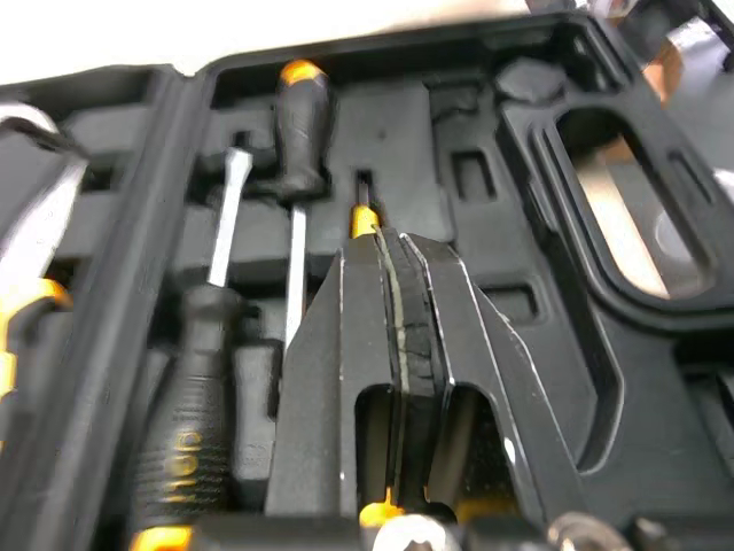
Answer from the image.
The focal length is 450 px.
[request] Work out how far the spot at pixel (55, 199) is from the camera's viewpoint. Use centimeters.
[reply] I'd say 17.7 centimeters.
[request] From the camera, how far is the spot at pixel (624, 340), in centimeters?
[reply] Roughly 12.0 centimeters.
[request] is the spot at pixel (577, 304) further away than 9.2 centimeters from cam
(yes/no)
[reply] Yes
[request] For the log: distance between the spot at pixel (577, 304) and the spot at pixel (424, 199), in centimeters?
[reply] My estimate is 6.1 centimeters.
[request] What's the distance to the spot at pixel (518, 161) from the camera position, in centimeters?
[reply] Somewhere near 17.1 centimeters.
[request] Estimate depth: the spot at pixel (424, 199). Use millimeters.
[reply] The spot at pixel (424, 199) sits about 159 millimeters away.
